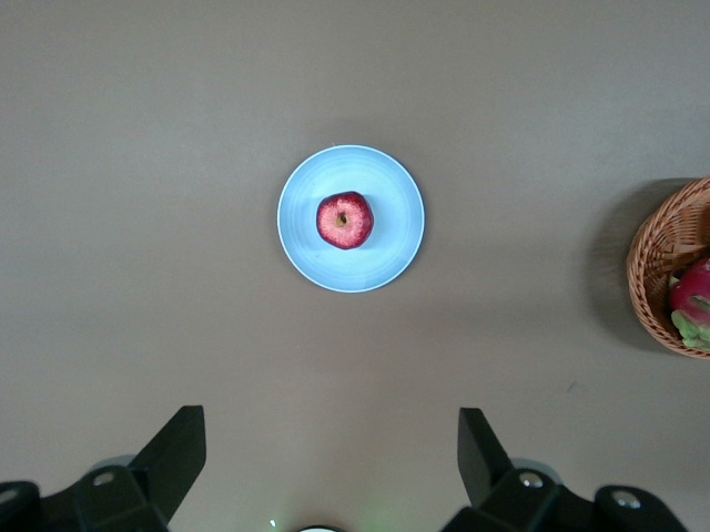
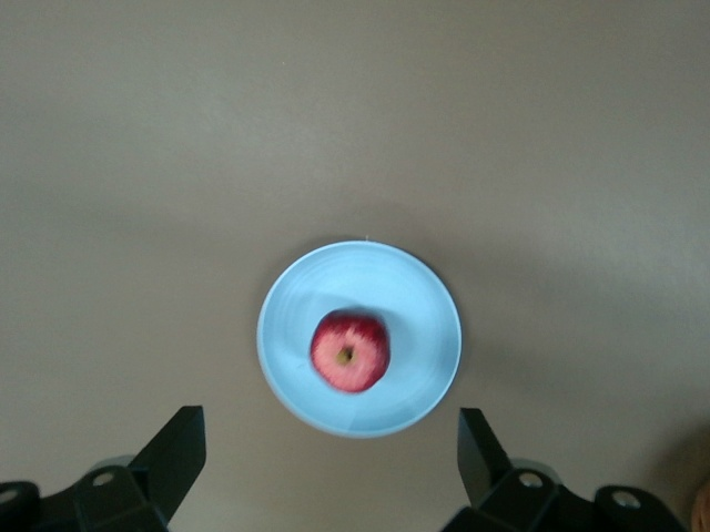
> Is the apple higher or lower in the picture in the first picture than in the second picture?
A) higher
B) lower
A
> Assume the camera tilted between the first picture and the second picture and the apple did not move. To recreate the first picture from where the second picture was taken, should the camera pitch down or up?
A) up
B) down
B
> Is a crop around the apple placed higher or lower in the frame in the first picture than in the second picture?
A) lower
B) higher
B
